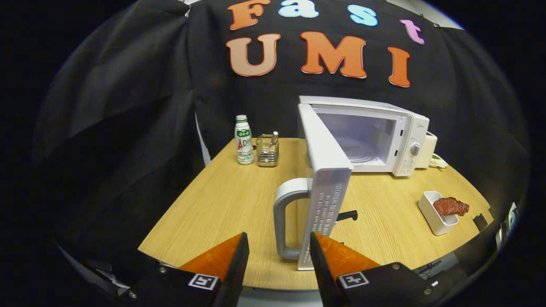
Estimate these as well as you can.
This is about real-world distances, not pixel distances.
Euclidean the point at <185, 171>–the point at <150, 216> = 36.9 cm
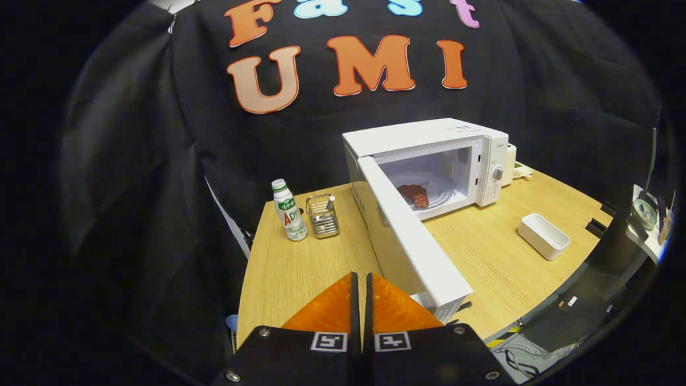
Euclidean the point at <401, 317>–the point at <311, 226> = 51.6 cm
